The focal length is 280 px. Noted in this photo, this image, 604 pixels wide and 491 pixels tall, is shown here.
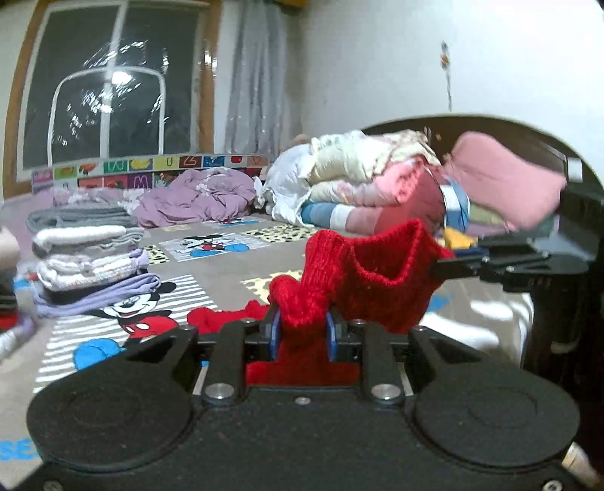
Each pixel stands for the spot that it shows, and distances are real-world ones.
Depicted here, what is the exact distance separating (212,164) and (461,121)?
60.89 inches

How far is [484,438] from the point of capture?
0.124 ft

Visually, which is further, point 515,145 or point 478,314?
point 515,145

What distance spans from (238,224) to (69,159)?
1198mm

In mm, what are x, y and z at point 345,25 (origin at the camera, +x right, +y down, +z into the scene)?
(309, -1598, 1588)

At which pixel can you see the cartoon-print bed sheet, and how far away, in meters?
(227, 272), 0.612 meters

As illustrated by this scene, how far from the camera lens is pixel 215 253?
77.9cm

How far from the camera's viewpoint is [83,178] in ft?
4.180

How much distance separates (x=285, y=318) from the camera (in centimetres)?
12.0

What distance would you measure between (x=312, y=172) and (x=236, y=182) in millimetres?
630

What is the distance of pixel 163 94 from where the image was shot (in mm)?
1497

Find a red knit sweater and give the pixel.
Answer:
(373,279)

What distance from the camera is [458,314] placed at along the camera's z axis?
381 millimetres

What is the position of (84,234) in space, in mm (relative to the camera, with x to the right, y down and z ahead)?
(-392, -15, 390)

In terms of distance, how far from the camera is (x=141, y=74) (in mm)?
1376

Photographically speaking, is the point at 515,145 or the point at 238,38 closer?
the point at 515,145

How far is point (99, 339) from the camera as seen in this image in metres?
0.301

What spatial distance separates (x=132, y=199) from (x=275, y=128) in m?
1.151

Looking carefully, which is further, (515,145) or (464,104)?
(464,104)
